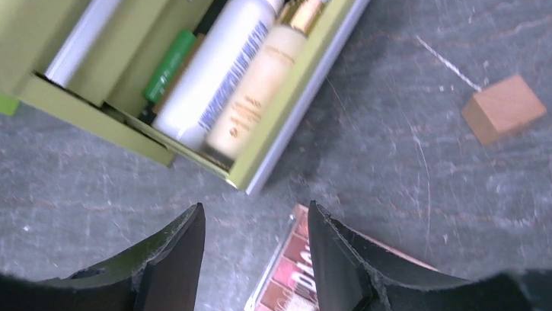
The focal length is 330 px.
From which side should air be blown at the small wooden cube at (502, 108) to move it toward the photo's middle, left or right?
[A] right
[B] left

[A] right

For a person standing where the camera is and facing the same way, which hand, right or left, is nearer to the small wooden cube at (502, 108)?
[A] left
[B] right

[B] right

